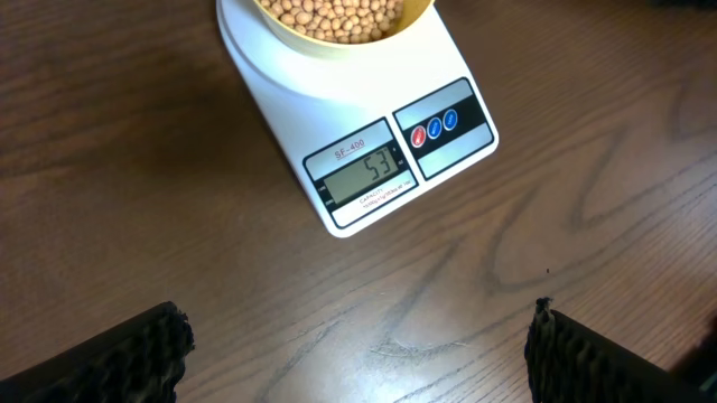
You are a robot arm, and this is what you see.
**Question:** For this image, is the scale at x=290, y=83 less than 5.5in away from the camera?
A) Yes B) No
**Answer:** B) No

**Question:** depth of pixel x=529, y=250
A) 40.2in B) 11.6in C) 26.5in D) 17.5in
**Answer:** B) 11.6in

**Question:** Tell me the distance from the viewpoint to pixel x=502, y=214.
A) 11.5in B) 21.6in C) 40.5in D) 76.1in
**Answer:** A) 11.5in

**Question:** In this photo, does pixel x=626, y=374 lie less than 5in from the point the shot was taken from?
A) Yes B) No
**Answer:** A) Yes

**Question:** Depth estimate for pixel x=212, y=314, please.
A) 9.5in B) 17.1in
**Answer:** A) 9.5in

